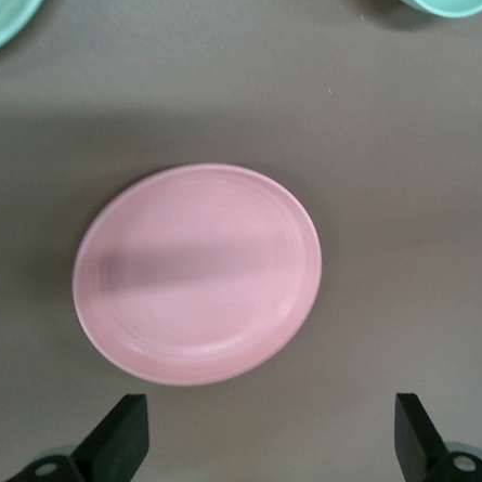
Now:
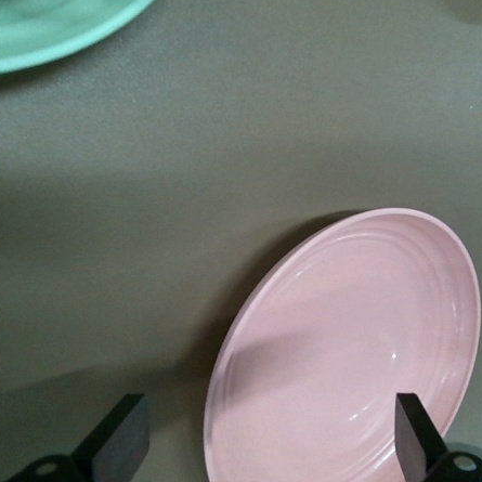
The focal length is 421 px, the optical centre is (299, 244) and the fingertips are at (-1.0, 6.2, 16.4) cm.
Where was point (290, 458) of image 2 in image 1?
[161, 324]
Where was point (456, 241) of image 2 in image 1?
[286, 193]
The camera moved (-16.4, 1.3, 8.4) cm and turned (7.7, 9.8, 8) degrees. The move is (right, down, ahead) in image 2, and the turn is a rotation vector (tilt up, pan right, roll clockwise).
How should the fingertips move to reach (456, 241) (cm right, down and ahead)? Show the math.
In image 1: (286, 193)
Lens distortion: small
Without the rotation = (286, 193) rotated by (-7.7, -9.8, -8) degrees = (210, 257)
Disparity in x = 210 - 456 = -246 px
Pixels from centre = 210 - 299 = -89 px
Depth = (focal length × move right - pixels from centre × move ahead) / disparity = (421 × (-16.4) - (-89) × 8.4) / (-246) = (-6904.4 - (-747.6)) / (-246) = -6156.8 / (-246) = 25.0 cm
Right of the camera = (x - centre x) × depth / focal length = (456 - 299) × 25.0 / 421 = 9.3 cm
Down from the camera = (y - centre y) × depth / focal length = (241 - 244) × 25.0 / 421 = -0.2 cm
Offset = (right, down, depth) - fingertips = (9.3, -0.2, 25.0) - (-1.0, 6.2, 16.4) = (10.3, -6.4, 8.6) cm
Would the fingertips close on that exact spot? no
